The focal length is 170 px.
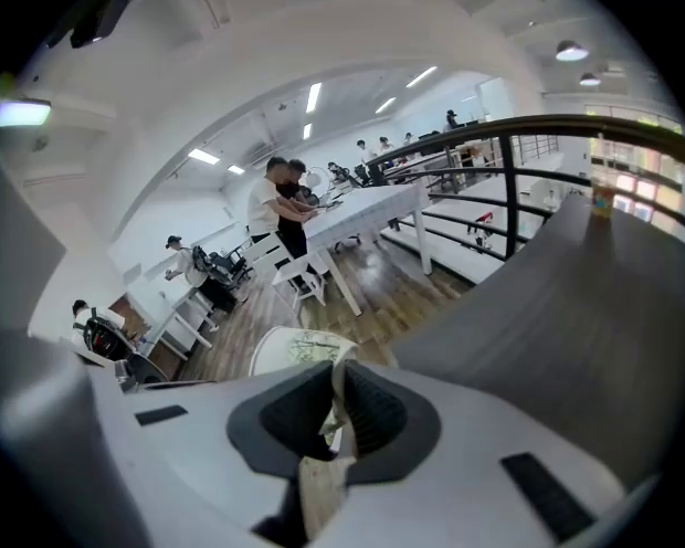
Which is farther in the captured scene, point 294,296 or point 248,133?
point 248,133

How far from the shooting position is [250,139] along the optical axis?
3976mm

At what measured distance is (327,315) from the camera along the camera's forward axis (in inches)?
60.24

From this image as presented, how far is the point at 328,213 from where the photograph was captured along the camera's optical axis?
4.314 ft

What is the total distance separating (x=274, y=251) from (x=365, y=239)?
62.66 inches

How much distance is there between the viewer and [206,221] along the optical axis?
13.297ft

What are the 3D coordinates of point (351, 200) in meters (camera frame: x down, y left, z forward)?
(-0.635, -0.082, 1.384)

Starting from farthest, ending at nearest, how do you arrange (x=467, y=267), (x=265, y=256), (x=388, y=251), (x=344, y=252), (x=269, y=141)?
1. (x=269, y=141)
2. (x=344, y=252)
3. (x=388, y=251)
4. (x=265, y=256)
5. (x=467, y=267)

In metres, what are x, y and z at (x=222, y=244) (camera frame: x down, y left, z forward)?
(-0.909, 3.624, 4.416)

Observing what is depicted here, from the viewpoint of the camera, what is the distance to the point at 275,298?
228.3 centimetres

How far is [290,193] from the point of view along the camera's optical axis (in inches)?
75.79

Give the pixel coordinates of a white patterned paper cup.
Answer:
[304,349]

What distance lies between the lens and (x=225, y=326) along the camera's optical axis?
2287 millimetres

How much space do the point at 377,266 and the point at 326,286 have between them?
628mm

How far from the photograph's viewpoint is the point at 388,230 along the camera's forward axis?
223.4cm

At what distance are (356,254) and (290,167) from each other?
4.476 ft

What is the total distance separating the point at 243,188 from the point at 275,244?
5905mm
